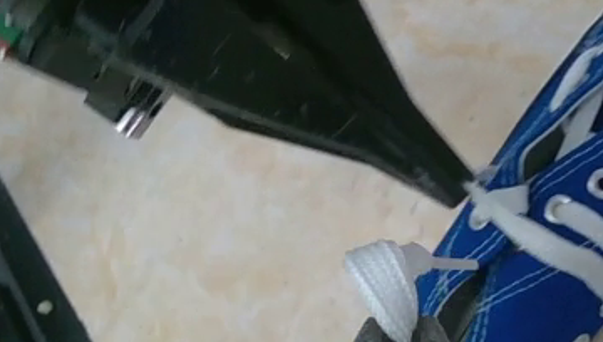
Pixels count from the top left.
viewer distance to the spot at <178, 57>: 14.4 cm
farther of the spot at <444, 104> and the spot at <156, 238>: the spot at <156, 238>
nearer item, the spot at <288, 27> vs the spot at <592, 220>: the spot at <288, 27>
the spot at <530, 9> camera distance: 34.0 cm
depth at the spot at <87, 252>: 46.2 cm
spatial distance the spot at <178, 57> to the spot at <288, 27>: 3.0 cm
